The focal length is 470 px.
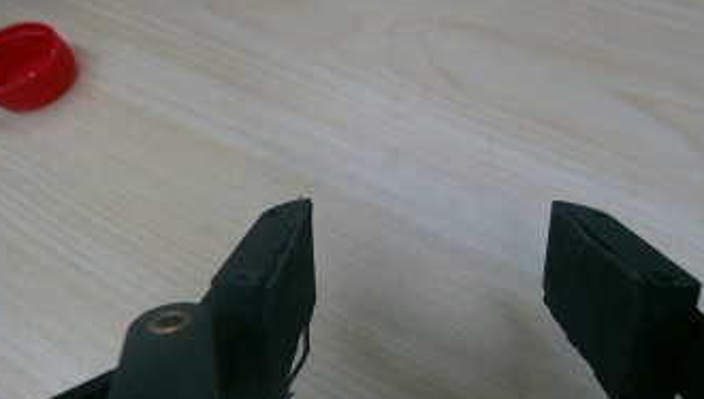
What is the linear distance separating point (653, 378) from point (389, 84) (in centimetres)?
11.6

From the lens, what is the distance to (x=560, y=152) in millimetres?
135

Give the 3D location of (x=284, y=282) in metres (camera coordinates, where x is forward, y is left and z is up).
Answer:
(0.075, 0.011, -0.013)

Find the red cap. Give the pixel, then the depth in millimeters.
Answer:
[20, 65], 182 millimeters

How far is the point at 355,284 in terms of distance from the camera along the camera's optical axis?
0.409 feet

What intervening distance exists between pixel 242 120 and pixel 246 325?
0.102 m

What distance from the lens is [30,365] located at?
127 mm

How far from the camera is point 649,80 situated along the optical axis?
5.63 inches

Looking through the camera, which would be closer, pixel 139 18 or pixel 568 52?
pixel 568 52

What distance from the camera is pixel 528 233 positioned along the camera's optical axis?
0.124 metres

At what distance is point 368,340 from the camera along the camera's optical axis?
11.7 centimetres

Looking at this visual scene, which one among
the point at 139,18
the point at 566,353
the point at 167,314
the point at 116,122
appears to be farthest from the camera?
the point at 139,18

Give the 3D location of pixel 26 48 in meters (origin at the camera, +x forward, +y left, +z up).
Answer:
(0.181, 0.120, 0.056)

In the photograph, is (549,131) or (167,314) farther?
(549,131)

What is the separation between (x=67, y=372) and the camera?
12.5 centimetres

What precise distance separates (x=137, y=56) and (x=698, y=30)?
0.661 ft

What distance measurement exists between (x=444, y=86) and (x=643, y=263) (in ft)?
0.322

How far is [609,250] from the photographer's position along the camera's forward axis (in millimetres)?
73
